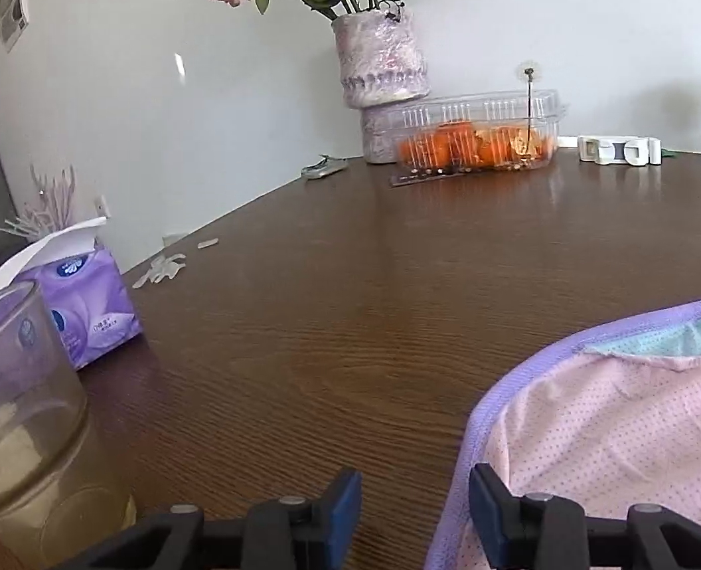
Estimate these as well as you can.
Query: What is the true 3D distance from the dark brown wooden table seen at [391, 305] to the point at [581, 90]? Use a full sentence.
Result: The Euclidean distance from the dark brown wooden table seen at [391, 305] to the point at [581, 90] measures 517mm.
Query: Quick one: depth of the point at [564, 179]? Use a full sentence.
Result: The camera is separated from the point at [564, 179] by 497mm.
Query: Kindly provide the distance between the purple tissue pack seen at [85, 305] and the point at [262, 407]. Use a full sentence.
Result: The distance from the purple tissue pack seen at [85, 305] to the point at [262, 407] is 185mm.
Query: If I'm looking through this camera, how far away is the purple tissue pack seen at [85, 305]? Use a full sentence.
Result: The z-distance from the camera to the purple tissue pack seen at [85, 305] is 337mm.
Query: Estimate the true distance between the point at [564, 179] and the point at [368, 274]. Use a full sentence.
Result: The distance from the point at [564, 179] to the point at [368, 274] is 274mm.
Query: The point at [408, 74] closer than 300mm to the lens? Return a boolean.
Result: False
Query: Compared with the point at [301, 503], is the dark brown wooden table seen at [391, 305] farther from the camera? Return a boolean.
Result: True
